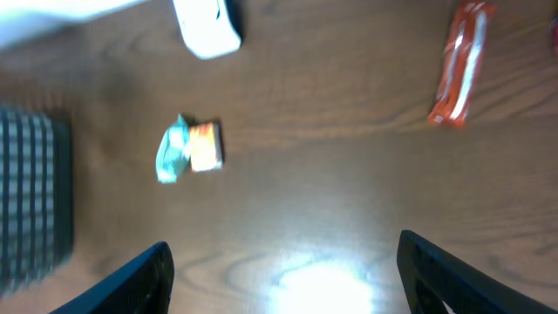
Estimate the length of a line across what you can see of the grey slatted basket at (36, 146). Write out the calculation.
Physical size ≈ 33.4 cm
Opposite edges: (36, 113), (36, 280)
Size in the image = 280 - 113 = 167 px
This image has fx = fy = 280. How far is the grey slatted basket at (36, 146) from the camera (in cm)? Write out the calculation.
Depth = focal length * physical size / size in the image = 280 * 33.4 / 167 = 56.0 cm
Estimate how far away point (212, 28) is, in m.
0.46
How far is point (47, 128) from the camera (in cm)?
59.0
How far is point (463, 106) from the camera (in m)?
0.38
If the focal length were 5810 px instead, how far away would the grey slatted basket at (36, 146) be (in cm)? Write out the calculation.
Depth = focal length * physical size / size in the image = 5810 * 33.4 / 167 = 1162.0 cm
